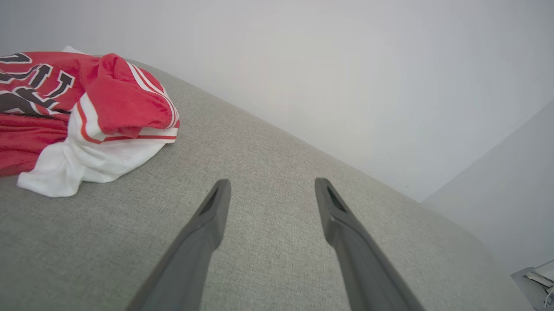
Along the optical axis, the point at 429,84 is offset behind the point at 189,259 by 455 mm.
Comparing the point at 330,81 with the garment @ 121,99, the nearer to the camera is the garment @ 121,99.
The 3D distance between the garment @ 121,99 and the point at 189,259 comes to 155 mm.
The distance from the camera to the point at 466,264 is 304 mm.
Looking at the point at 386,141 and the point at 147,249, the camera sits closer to the point at 147,249.
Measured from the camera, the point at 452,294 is 250 mm away.
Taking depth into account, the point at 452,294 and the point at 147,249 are 348 mm apart.
